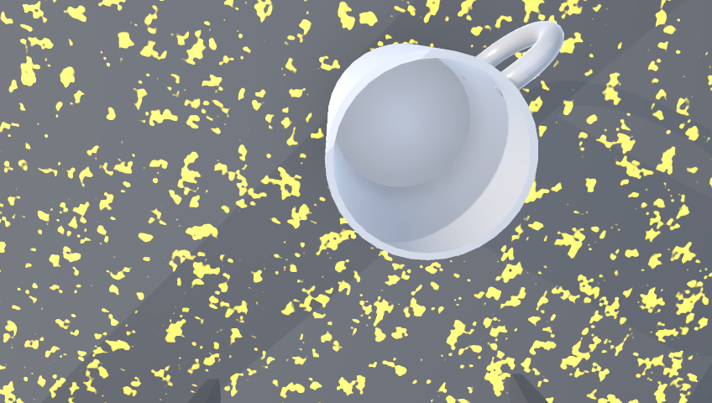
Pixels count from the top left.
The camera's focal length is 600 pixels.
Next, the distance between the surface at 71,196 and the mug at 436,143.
0.205 m

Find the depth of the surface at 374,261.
0.350 m

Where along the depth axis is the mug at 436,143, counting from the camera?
0.328 m

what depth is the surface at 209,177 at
0.333 m

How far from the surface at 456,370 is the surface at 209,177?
0.192 m

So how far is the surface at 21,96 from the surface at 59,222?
0.072 m

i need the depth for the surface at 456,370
0.372 m

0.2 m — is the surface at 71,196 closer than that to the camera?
no

